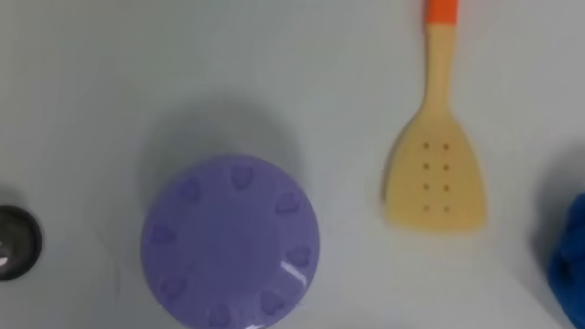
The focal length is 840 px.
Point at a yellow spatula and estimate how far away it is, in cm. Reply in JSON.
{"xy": [433, 181], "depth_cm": 40.6}
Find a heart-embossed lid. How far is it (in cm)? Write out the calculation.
Pixel: (231, 234)
Opposite edges: (142, 245), (318, 245)
Span in pixels = 318 - 142 = 176 px
Actual span: about 7.0 cm
Depth = focal length * actual span / span in pixels = 840 * 7.0 / 176 = 33.4 cm
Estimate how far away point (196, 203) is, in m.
0.335
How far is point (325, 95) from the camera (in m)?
0.418
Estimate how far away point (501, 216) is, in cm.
41.6
